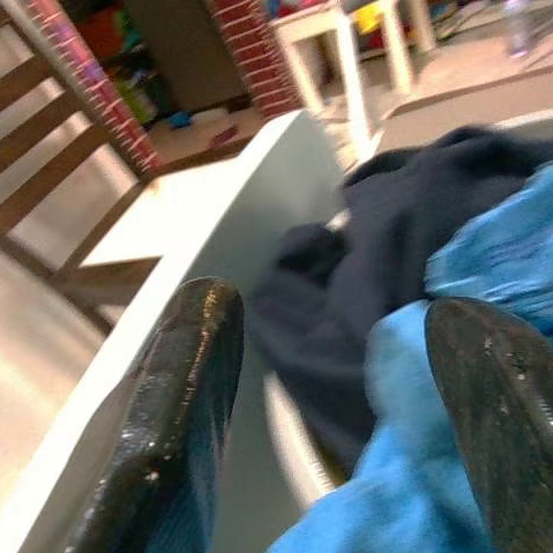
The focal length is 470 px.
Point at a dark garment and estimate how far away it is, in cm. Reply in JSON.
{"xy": [382, 260], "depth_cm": 16.6}
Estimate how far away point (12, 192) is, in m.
0.892
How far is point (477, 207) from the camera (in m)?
0.167
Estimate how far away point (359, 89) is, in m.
0.802
